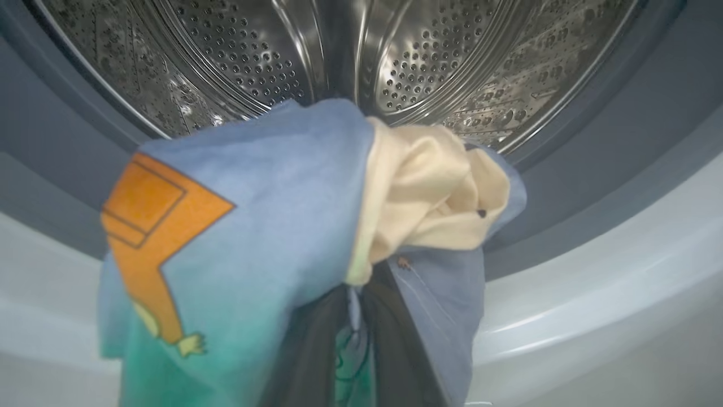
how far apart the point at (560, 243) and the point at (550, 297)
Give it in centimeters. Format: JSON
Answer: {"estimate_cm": 6.0}
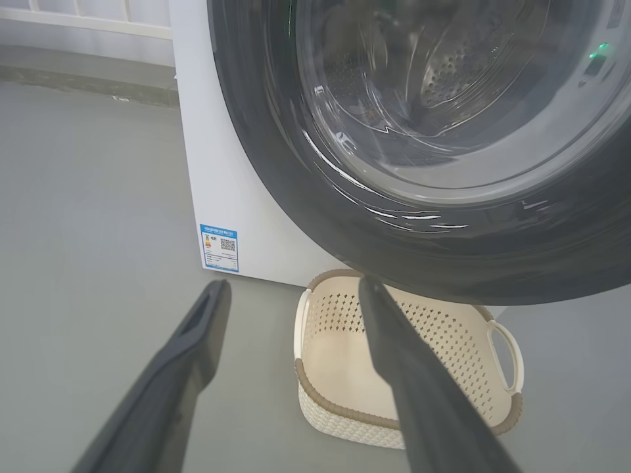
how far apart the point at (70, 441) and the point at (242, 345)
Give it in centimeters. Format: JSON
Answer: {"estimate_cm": 24.7}
